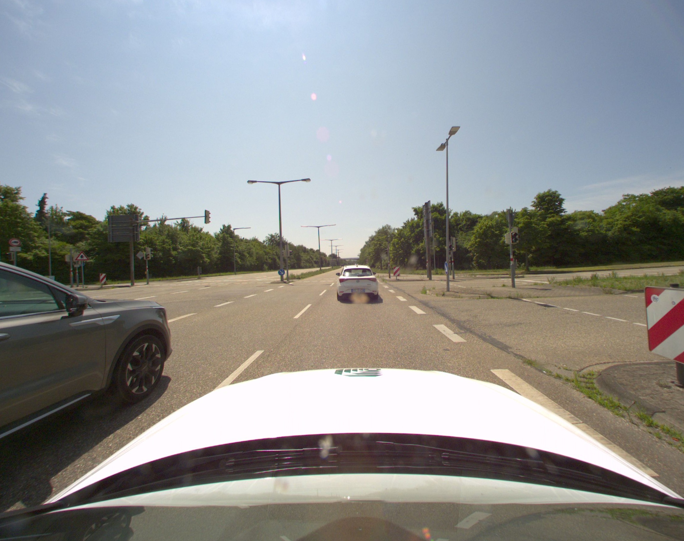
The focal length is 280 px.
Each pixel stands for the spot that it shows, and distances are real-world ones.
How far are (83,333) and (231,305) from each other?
8602mm

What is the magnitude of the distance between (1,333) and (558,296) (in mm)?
14074

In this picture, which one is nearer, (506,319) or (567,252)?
(506,319)

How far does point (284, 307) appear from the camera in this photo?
33.9 feet

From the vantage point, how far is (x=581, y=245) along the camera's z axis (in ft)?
126

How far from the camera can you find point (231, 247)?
62174mm

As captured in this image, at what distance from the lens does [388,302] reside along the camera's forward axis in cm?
1081

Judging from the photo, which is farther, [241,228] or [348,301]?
[241,228]

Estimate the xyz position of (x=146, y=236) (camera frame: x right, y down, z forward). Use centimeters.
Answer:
(-2885, -494, 4300)

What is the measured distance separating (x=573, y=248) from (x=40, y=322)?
47.3 meters

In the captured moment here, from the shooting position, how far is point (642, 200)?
132 ft

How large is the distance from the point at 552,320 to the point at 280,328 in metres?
6.60

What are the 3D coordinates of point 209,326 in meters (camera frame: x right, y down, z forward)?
(-3.33, 1.38, 7.36)

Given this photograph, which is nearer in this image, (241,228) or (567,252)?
(567,252)

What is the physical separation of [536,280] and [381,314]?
15609 millimetres

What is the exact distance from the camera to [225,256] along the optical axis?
2338 inches

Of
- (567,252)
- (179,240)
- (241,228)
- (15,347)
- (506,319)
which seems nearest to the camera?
(15,347)

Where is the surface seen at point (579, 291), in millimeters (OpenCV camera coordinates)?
(10412, 918, 11992)

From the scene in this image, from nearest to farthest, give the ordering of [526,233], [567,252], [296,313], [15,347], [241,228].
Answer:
[15,347] → [296,313] → [526,233] → [567,252] → [241,228]

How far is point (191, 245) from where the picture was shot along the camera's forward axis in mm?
49138

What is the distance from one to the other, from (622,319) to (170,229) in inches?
2214

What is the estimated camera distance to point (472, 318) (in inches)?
287

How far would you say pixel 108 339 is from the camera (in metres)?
2.93
